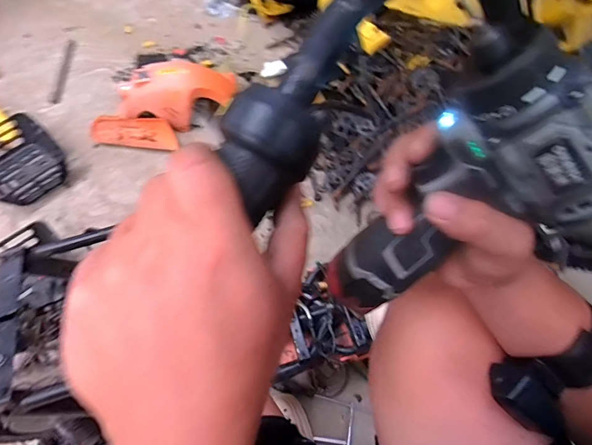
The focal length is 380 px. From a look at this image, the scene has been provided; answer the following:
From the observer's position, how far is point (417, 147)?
21.1 cm

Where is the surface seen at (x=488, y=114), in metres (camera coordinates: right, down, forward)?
(0.094, -0.052, 0.181)

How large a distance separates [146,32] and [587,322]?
87.91 inches

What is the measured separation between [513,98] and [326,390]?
1007 mm

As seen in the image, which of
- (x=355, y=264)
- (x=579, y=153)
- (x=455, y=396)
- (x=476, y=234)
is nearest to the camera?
(x=579, y=153)

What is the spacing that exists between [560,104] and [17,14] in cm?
259.8

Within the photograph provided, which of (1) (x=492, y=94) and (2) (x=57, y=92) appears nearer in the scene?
(1) (x=492, y=94)

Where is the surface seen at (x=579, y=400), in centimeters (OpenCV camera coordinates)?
(23.2, 14.6, 30.2)

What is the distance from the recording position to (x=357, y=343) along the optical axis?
81.9 centimetres

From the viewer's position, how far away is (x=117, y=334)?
0.497 feet

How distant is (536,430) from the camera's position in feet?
1.014

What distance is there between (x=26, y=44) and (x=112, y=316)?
2331 mm

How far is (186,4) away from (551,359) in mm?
2348

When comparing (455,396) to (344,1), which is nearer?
(344,1)

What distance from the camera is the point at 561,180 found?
7.24 inches

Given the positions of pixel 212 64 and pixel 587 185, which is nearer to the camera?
pixel 587 185

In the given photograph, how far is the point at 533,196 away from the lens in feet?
0.661

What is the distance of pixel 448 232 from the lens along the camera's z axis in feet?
0.706

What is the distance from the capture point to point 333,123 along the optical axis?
4.801 feet

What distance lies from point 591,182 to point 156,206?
20.4cm

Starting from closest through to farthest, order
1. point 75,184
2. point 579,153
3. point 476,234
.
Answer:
point 579,153, point 476,234, point 75,184

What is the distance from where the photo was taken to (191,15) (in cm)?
201.6

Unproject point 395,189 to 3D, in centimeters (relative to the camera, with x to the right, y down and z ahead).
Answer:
(5.8, -1.9, 22.2)
